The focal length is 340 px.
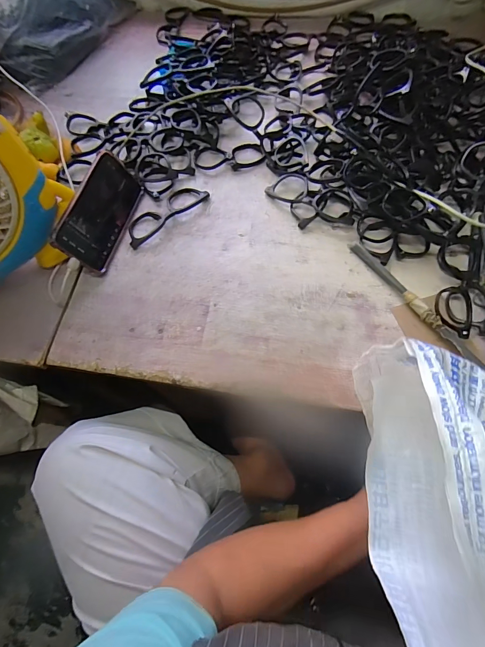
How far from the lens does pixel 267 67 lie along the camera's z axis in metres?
0.623

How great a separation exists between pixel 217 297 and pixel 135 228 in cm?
17.2

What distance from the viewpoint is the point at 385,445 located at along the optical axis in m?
0.287

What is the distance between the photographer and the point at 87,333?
44.4 centimetres

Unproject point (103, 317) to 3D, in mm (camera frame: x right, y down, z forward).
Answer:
(-184, -8, 453)

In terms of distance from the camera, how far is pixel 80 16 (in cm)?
67.4

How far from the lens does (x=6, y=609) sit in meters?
0.947

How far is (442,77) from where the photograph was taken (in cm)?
52.3

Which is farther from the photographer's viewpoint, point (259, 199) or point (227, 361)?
point (259, 199)

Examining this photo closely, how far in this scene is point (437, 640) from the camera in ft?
0.651

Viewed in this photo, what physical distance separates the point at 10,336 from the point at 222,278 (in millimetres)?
286

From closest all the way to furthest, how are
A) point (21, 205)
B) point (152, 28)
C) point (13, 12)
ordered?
point (21, 205) → point (13, 12) → point (152, 28)

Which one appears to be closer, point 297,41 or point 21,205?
point 21,205

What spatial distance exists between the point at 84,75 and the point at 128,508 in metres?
0.790

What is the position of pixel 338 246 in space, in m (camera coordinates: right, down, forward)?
(0.136, -0.110, 0.486)

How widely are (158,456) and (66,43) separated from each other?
0.771 meters

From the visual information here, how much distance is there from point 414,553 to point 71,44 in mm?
939

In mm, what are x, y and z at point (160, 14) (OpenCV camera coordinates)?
(-186, -700, 777)

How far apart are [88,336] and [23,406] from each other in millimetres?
152

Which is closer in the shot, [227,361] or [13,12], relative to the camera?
[227,361]

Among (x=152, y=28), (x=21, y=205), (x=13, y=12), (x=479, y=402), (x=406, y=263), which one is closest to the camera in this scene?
(x=479, y=402)

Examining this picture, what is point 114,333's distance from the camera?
1.453 feet

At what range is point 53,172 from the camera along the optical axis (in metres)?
0.546
